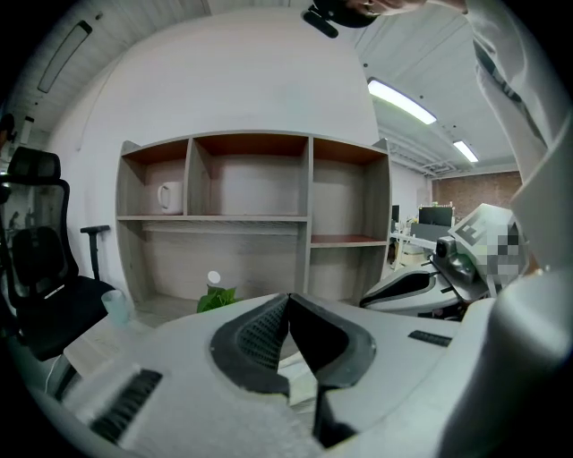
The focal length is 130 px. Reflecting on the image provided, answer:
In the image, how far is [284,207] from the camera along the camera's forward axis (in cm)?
44.3

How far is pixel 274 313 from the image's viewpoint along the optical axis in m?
0.086

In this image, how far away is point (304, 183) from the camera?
1.144 ft

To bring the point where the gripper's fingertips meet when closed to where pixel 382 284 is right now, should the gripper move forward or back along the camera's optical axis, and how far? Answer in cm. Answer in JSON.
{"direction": "forward", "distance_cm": 4.0}

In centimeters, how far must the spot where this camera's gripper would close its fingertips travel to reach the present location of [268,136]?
34.5

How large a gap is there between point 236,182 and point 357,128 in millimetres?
514

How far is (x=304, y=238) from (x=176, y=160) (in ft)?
1.713

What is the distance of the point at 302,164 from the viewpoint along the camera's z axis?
0.383 m

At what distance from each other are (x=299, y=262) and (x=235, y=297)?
0.943 feet

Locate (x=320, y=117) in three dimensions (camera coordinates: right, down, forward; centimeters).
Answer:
(13.0, -41.3, 41.3)

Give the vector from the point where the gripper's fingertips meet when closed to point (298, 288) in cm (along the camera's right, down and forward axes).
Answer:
(3.1, 13.7, 29.0)

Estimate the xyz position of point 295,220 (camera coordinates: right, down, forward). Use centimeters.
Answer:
(2.3, -1.8, 31.8)

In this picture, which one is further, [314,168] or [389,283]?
[314,168]

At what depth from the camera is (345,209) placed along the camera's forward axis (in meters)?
0.460

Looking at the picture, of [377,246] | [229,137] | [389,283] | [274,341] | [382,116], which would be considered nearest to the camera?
[274,341]

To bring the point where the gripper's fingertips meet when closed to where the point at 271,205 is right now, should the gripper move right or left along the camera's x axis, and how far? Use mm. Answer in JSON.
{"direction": "left", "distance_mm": 55}

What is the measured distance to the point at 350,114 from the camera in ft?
1.384

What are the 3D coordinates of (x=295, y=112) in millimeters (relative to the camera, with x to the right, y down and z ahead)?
(32, -422, 403)

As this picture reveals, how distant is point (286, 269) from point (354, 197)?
1.186 ft

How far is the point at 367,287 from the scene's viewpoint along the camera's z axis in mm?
420

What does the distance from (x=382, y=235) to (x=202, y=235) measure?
0.588m

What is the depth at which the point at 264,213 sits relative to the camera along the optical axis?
17.32 inches

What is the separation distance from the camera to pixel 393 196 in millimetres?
3181

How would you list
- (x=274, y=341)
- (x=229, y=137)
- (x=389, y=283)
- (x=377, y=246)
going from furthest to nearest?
(x=377, y=246) → (x=229, y=137) → (x=389, y=283) → (x=274, y=341)

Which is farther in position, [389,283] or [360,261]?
[360,261]

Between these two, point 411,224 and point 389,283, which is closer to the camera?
point 389,283

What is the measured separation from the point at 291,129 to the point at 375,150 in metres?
0.284
